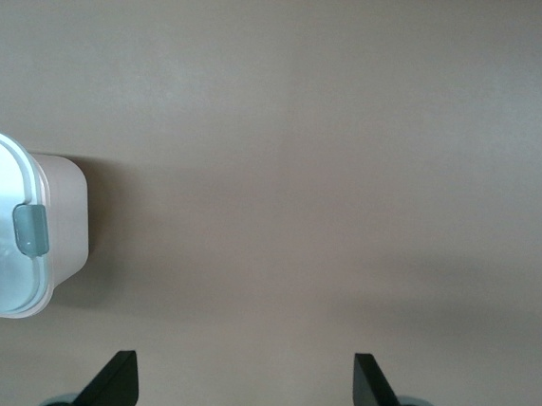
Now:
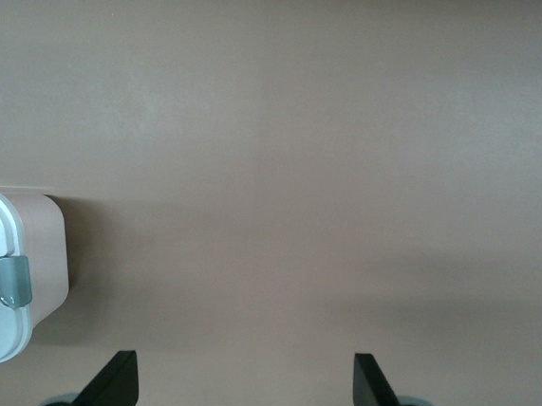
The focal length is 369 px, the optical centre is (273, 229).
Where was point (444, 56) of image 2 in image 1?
[483, 38]
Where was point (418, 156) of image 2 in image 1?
[446, 142]
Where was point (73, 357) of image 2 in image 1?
[89, 319]
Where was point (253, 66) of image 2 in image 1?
[285, 40]
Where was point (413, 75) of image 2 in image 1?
[448, 57]
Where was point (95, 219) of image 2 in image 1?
[117, 186]
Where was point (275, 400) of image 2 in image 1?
[283, 377]
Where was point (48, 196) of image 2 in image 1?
[72, 160]
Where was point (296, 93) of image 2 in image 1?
[326, 69]
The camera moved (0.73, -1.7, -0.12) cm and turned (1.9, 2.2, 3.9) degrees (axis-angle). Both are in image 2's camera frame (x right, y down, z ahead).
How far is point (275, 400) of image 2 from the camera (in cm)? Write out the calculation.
Same point in image 1: (283, 377)
Lens distortion: small
With the camera's turn undone = (283, 377) rotated by (-1.9, -2.2, -3.9) degrees = (279, 391)
Disparity in y = 391 - 400 = -9 px, too small to triangulate
Estimated depth ~ 63.6 cm
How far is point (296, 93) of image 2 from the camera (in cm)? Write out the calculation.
Same point in image 1: (326, 69)
Lens distortion: small
With the camera's turn undone = (326, 69) rotated by (-1.9, -2.2, -3.9) degrees = (301, 81)
Disparity in y = 81 - 93 = -12 px
Pixels from centre = 81 - 229 = -148 px
Depth = (focal length * move down - pixels from centre * move ahead) / disparity = (369 * (-1.7) - (-148) * (-0.12)) / (-12) = (-627.3 - 17.76) / (-12) = -645.06 / (-12) = 53.8 cm
